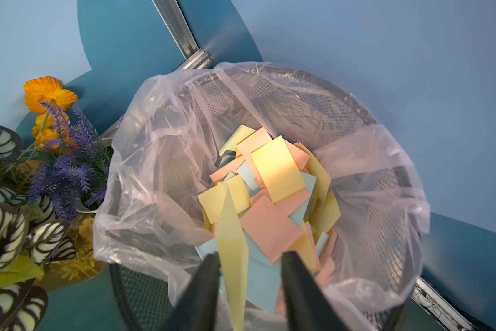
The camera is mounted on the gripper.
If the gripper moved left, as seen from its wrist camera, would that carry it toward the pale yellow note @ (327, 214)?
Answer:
no
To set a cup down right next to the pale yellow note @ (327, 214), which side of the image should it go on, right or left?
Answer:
right
